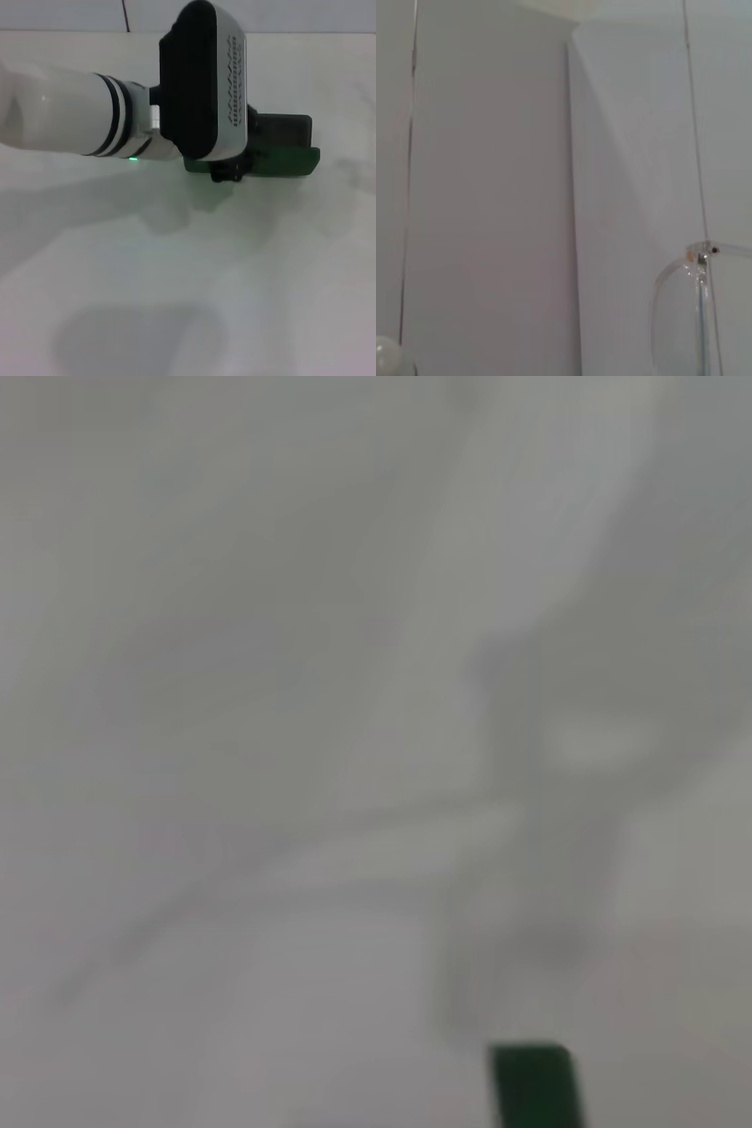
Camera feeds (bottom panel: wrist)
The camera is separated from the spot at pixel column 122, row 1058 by 0.404 metres.
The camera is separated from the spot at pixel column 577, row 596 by 0.421 metres.
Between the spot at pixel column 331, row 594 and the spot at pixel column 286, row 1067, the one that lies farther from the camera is the spot at pixel column 331, row 594.
